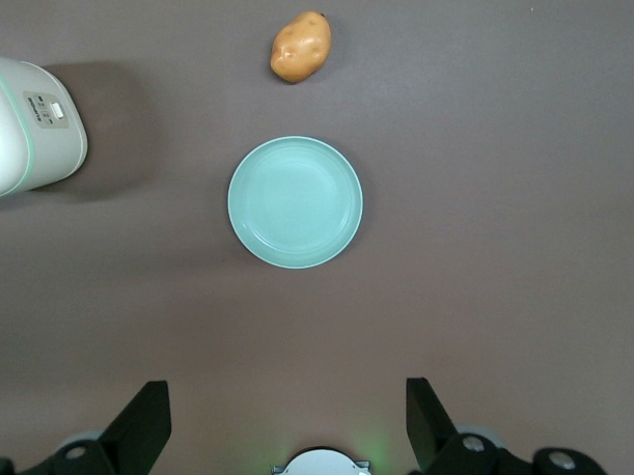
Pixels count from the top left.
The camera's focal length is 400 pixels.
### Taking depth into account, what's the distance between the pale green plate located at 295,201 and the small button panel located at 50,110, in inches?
roughly 13.0 in

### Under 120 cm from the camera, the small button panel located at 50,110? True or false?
True

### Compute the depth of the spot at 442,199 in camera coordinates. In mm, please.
608 mm, roughly.

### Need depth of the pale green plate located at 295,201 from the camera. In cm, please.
The pale green plate located at 295,201 sits about 59.7 cm away.

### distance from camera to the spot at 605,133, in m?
Close to 0.585 m.

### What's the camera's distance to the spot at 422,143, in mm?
About 585 mm from the camera.

